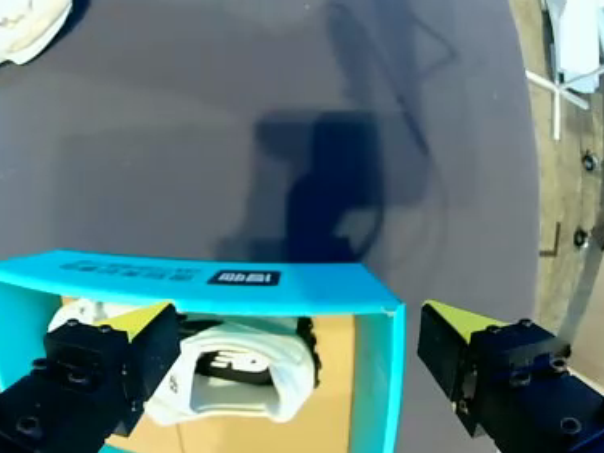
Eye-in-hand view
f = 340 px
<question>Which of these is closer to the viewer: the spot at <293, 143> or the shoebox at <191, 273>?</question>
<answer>The shoebox at <191, 273></answer>
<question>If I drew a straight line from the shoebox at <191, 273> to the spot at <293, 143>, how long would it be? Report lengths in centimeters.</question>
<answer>16.3 centimeters</answer>
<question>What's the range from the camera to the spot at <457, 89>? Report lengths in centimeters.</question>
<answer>33.8 centimeters</answer>
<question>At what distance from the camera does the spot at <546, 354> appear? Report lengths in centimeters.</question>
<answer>6.6 centimeters</answer>
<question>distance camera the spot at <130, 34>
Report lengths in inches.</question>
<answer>12.9 inches</answer>
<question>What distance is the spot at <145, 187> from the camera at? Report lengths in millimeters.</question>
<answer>341 millimeters</answer>
